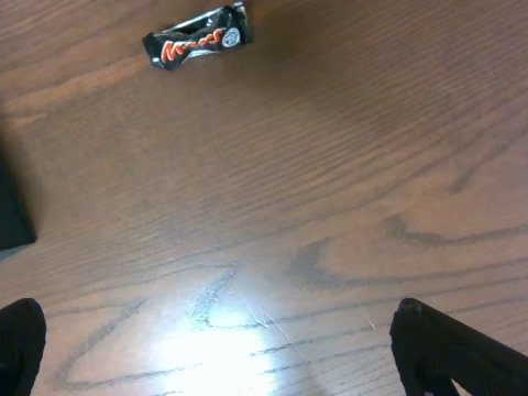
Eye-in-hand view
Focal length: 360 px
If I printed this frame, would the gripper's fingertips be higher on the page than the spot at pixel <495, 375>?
yes
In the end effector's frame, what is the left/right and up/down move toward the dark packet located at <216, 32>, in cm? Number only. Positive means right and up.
-0.2, 7.2
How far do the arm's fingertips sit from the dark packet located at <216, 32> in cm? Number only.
23.0
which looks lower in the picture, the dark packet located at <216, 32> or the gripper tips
the gripper tips
